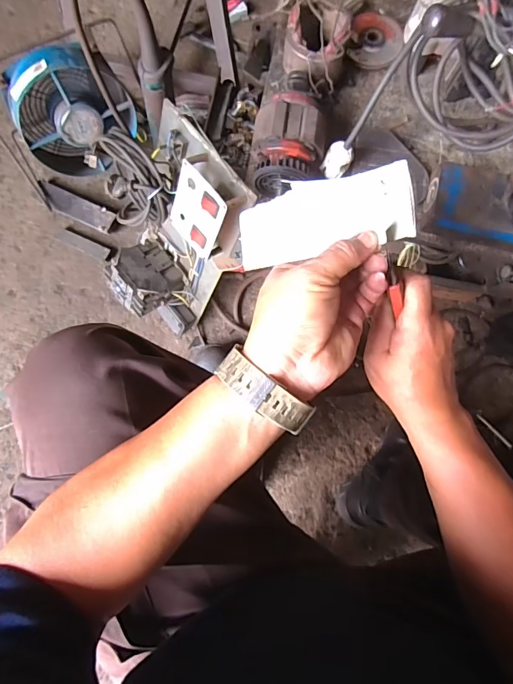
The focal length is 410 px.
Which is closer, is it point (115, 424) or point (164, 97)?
point (115, 424)

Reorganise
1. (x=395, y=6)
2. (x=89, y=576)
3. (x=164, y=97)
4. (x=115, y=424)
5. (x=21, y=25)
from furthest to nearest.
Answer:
(x=21, y=25)
(x=395, y=6)
(x=164, y=97)
(x=115, y=424)
(x=89, y=576)

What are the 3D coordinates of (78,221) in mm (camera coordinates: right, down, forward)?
(-374, -254, 862)

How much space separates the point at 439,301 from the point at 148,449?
2.452 feet

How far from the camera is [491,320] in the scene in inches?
32.96

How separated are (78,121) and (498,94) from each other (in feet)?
2.145

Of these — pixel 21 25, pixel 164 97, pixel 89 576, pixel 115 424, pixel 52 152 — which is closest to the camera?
pixel 89 576

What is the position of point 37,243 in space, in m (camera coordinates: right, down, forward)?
(-0.452, -0.203, 0.849)

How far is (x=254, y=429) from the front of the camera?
285 mm

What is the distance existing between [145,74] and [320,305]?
0.447 meters

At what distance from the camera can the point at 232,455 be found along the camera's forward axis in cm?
28.5

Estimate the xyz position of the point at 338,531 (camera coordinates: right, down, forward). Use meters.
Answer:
(0.154, 0.356, 0.785)

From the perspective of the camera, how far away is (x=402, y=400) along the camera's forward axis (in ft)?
1.157

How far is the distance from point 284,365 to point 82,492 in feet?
0.537

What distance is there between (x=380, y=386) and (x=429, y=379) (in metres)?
0.041

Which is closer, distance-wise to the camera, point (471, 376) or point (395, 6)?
point (395, 6)

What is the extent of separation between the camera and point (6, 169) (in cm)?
87.0

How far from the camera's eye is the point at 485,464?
0.342 metres

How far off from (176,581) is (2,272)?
0.738 m

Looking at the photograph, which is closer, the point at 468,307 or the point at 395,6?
the point at 395,6

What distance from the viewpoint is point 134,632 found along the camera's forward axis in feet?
1.151

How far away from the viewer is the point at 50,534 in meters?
0.278

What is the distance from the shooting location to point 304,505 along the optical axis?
31.19 inches
